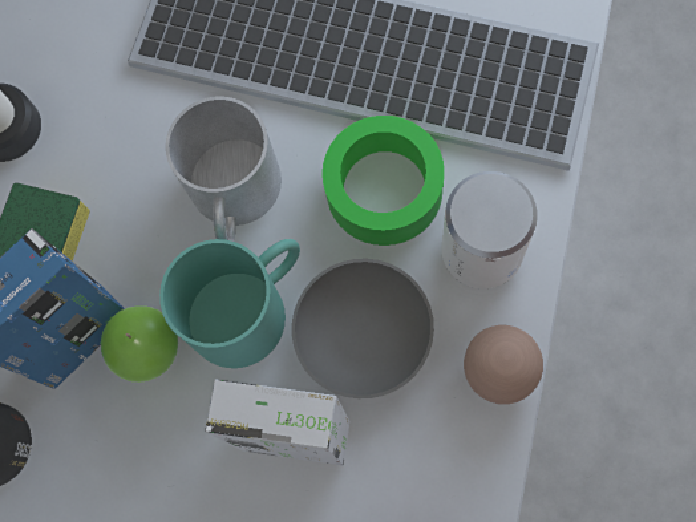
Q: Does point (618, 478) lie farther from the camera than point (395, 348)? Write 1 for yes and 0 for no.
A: 1
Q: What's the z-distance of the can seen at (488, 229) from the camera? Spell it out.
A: Seventy-nine centimetres
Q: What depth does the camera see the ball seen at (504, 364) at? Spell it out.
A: Eighty centimetres
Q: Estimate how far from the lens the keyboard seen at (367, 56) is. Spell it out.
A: Ninety-four centimetres
